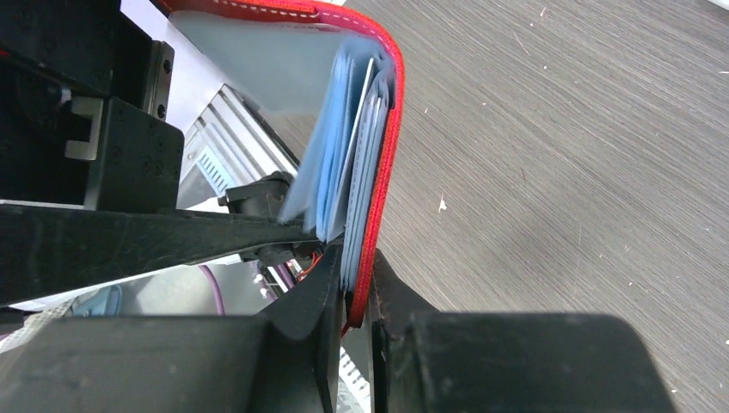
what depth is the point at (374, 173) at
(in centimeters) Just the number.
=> 10.2
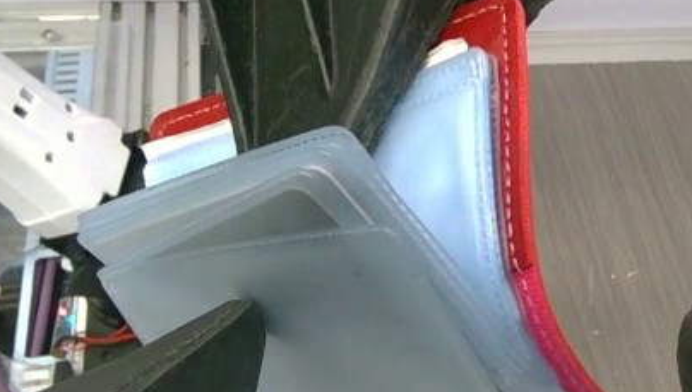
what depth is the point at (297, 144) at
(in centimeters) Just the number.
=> 12.6
